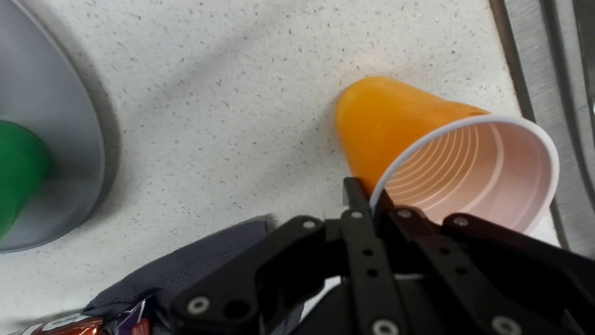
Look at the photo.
Along the viewing direction, how far away is the orange cup seen at column 376, row 125? In centimetres, please. Leave out the unit. -> 17.1
Along the viewing direction, how far away is pixel column 25, row 32? In centimetres, please. Leave out the unit. -> 21.6
Along the viewing direction, how far away is pixel column 31, row 44? In centimetres, please. Leave out the unit. -> 22.0
Along the viewing direction, how far away is pixel column 186, row 160? In centimetres, please. Leave out the unit. -> 27.8
Along the viewing direction, how far away is pixel column 119, row 208? In centimetres, please. Leave out the unit. -> 30.4
Along the viewing direction, how far away is pixel column 140, row 135? In centimetres, please. Leave out the unit. -> 26.5
